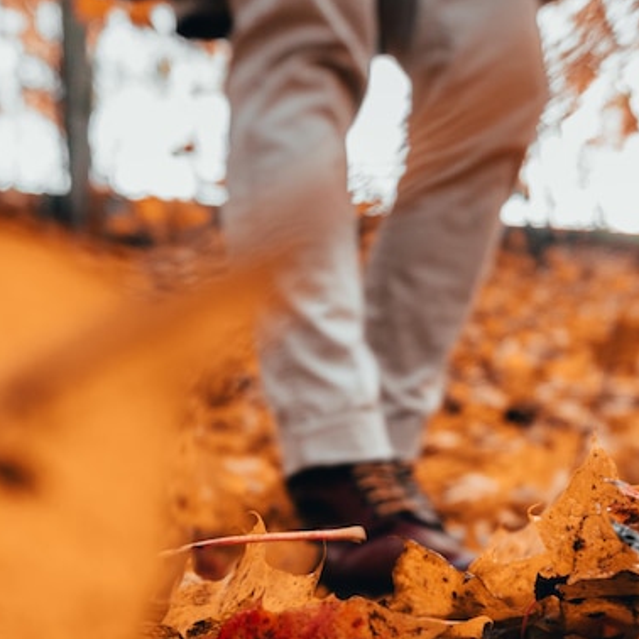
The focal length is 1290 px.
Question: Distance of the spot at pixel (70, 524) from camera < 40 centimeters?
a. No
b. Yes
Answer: a.

